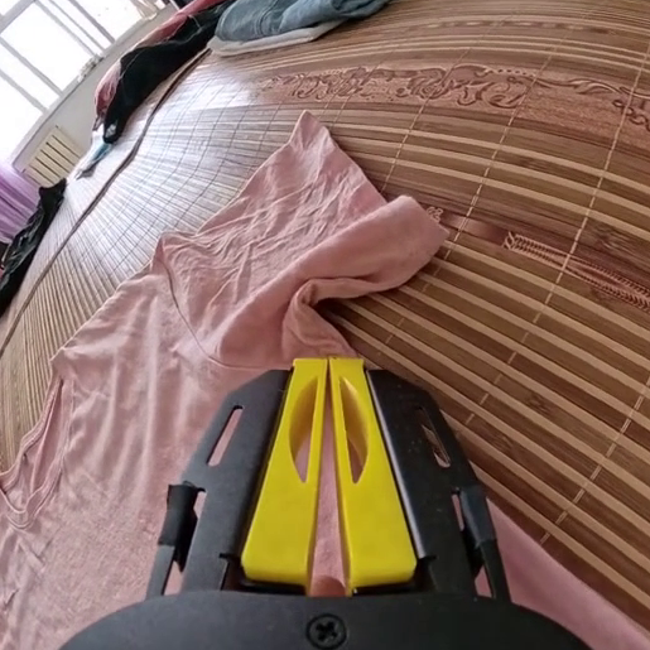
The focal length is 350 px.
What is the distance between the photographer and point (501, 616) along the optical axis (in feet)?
0.139

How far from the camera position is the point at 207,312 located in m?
0.323

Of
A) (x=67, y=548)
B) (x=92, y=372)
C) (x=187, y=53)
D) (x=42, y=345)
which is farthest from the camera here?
(x=187, y=53)

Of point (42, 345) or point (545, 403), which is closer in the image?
point (545, 403)

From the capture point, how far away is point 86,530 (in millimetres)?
279

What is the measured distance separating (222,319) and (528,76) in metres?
0.322

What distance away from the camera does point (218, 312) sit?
31.4 cm

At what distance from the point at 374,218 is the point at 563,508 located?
196 mm

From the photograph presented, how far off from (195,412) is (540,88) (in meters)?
0.370

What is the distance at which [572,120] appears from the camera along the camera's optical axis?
18.6 centimetres

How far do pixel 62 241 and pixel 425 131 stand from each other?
34.93 inches

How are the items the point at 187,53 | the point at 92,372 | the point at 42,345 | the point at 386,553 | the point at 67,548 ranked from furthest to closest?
the point at 187,53
the point at 42,345
the point at 92,372
the point at 67,548
the point at 386,553

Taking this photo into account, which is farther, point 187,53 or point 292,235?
point 187,53

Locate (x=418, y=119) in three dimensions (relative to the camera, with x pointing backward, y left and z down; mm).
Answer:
(-263, -75, -169)

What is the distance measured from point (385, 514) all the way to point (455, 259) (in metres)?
0.187

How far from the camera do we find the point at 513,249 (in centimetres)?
20.1

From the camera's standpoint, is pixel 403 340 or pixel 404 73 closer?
pixel 403 340

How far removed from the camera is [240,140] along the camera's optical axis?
42.5 cm

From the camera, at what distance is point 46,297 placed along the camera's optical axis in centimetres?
62.0

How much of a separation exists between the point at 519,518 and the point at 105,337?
447mm

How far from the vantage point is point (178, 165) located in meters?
0.517

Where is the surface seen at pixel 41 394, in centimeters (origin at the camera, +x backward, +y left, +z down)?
(-44.7, 44.4, 9.7)

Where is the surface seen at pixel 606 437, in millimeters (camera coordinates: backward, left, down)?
(-137, -138, 51)
